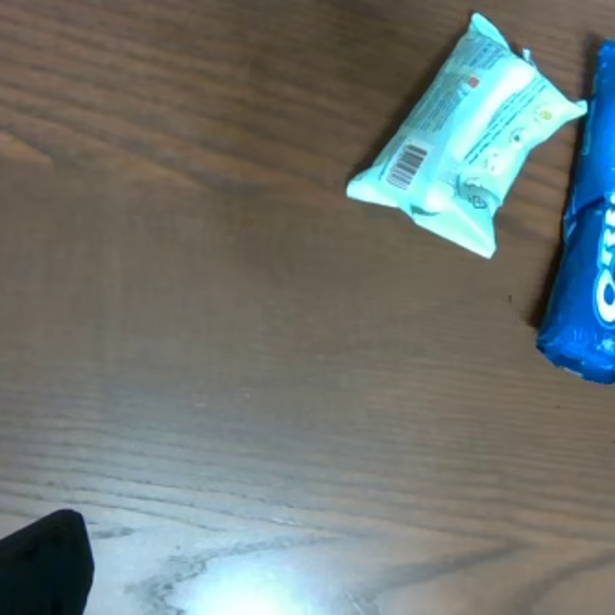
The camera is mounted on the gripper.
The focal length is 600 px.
Operator: Which one's closer to my fingers, the barcode at <401, 172> or the blue packet at <608, 215>?
[a] the barcode
[b] the blue packet
Robot: [a]
